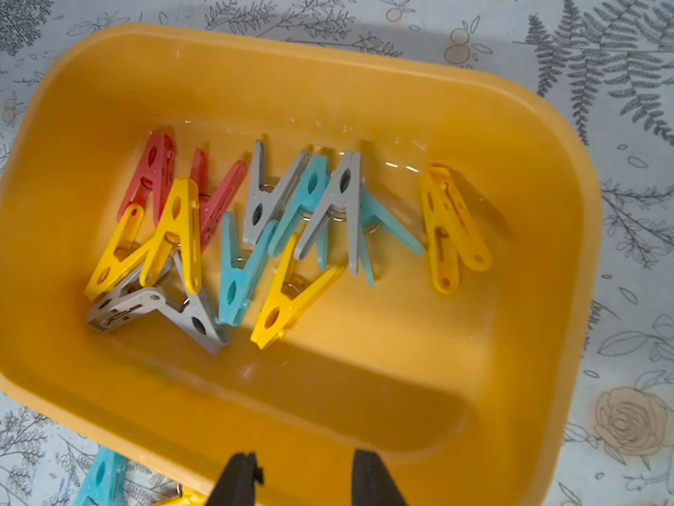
Tell me the along-axis distance from the gripper's tips to the yellow clothespin at (449, 223). A rough figure will do.
Answer:
11 centimetres ahead.
Horizontal and vertical move so the jaws point at the yellow clothespin at (449, 223)? A rough figure will do.
Answer:
It needs 7 centimetres to the right and 1 centimetre up.
How far are the tips of the gripper jaws from the red clothespin at (155, 168)? A rough figure will do.
Answer:
Estimated at 19 centimetres.
gripper to the centre-frame yellow-orange plastic tub at (422, 375): go left or go right?
Answer:
My answer: right.
Is the centre-frame yellow-orange plastic tub at (422, 375) still farther away than 20 centimetres along the line the tool tip is pointing? Reply YES or NO.
Answer:
NO
